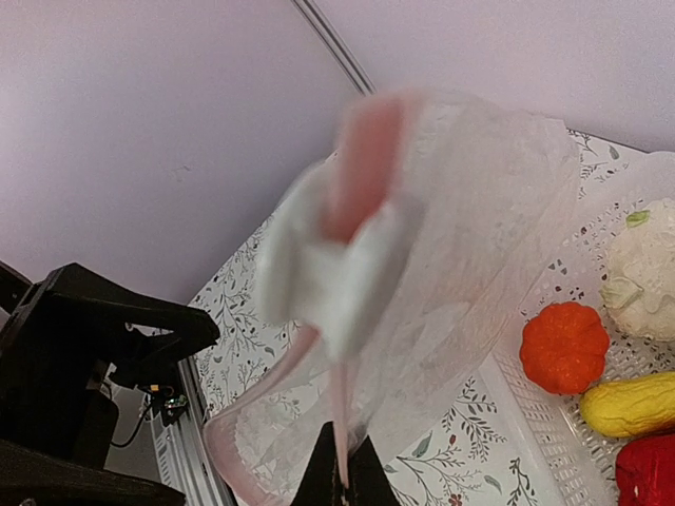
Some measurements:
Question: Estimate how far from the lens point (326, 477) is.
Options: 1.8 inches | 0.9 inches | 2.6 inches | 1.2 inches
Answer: 2.6 inches

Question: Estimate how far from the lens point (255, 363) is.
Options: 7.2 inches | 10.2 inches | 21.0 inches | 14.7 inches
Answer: 21.0 inches

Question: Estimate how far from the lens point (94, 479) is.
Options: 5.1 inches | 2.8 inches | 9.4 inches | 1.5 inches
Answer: 2.8 inches

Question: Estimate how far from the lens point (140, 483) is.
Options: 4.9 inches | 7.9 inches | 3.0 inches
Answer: 3.0 inches

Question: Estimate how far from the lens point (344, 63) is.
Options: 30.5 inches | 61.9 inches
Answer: 30.5 inches

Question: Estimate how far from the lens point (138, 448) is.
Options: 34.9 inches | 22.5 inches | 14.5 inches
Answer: 22.5 inches

